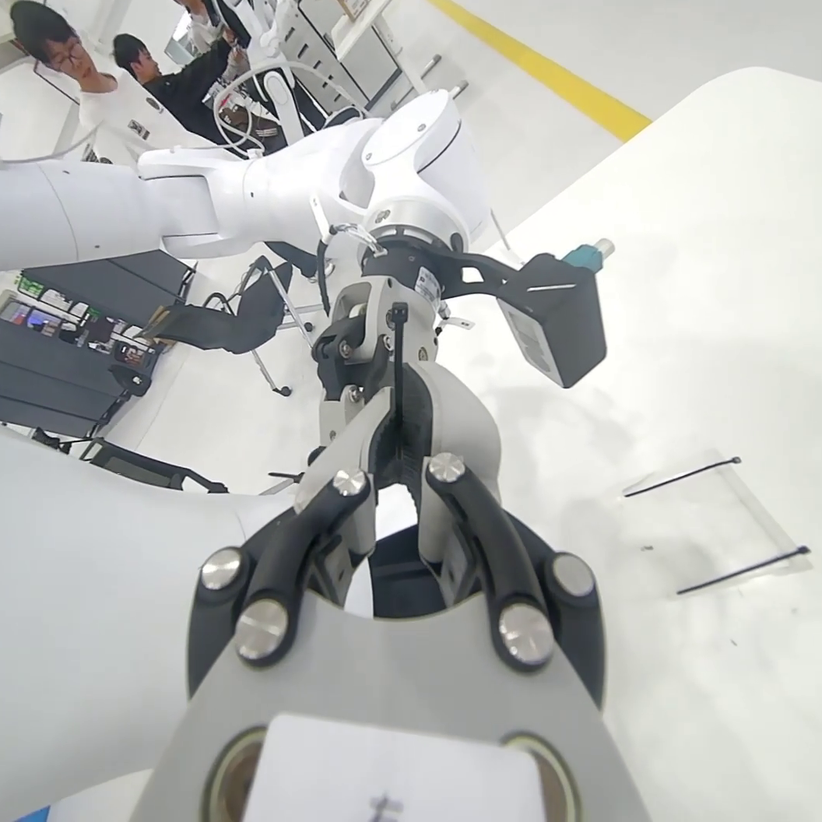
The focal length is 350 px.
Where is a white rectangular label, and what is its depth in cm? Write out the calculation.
Pixel: (320, 769)
Edge pixels: (258, 768), (536, 768)
Span in pixels = 536 - 258 = 278 px
True span ≈ 3.6 cm
Depth = focal length · true span / span in pixels = 350 · 3.6 / 278 = 4.5 cm
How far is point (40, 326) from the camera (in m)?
3.663
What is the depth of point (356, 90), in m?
2.918
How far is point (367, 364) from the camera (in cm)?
19.4
